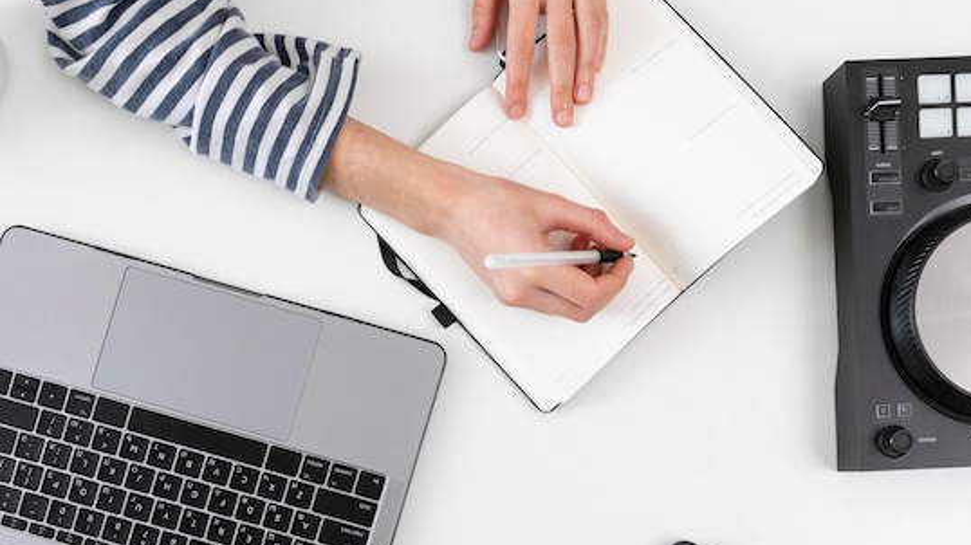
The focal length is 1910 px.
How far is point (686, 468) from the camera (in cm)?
143.1
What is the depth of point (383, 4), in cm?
142.3
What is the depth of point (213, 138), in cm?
136.6
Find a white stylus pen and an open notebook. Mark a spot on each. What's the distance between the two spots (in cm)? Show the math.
White stylus pen: pixel (551, 258), depth: about 132.3 cm
Open notebook: pixel (625, 168), depth: about 139.3 cm
Gap in the image plane: about 8.7 cm
Depth gap = 139.3 - 132.3 = 7.0 cm
Straight-line distance = sqrt(gap in the image plane^2 + depth gap^2) = sqrt(8.7^2 + 7.0^2) = 11.2 cm
